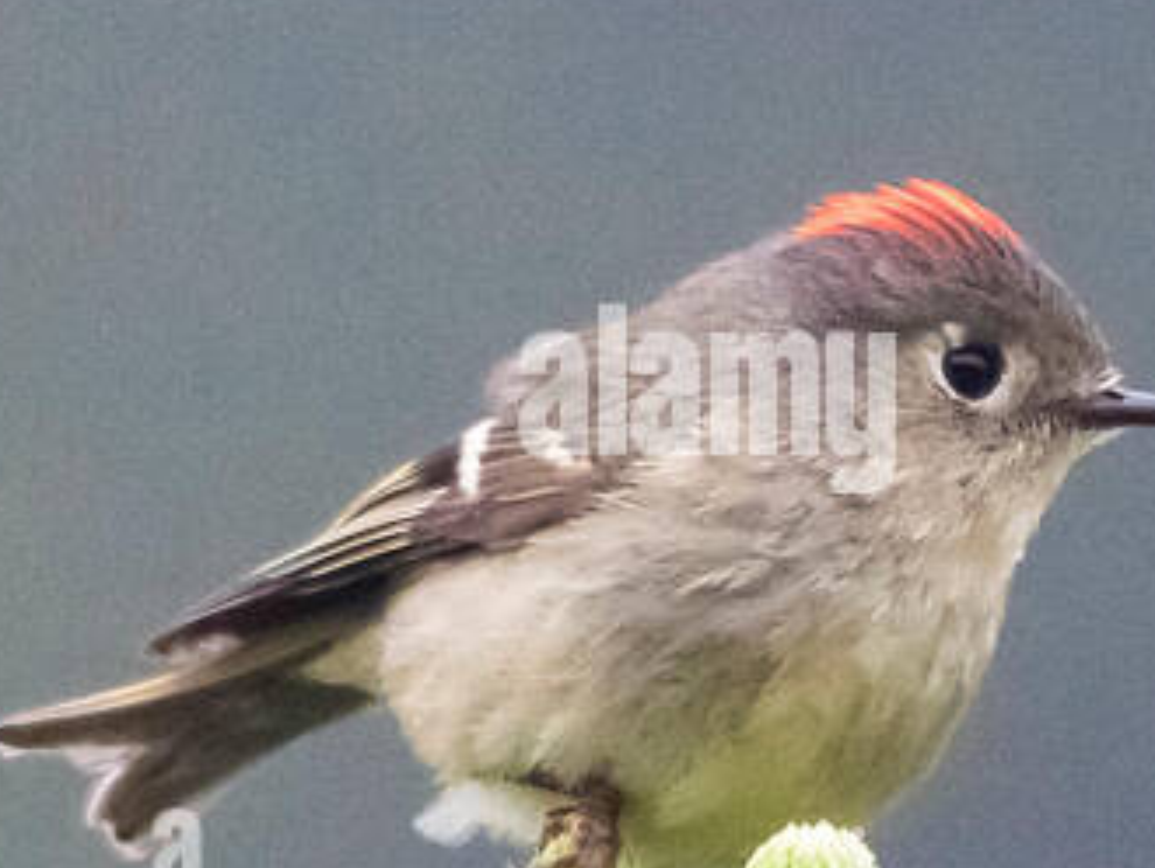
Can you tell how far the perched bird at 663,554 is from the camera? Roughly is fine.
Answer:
20 inches
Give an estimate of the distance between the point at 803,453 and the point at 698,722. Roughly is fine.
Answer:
1 inch
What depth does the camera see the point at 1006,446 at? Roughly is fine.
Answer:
21 inches
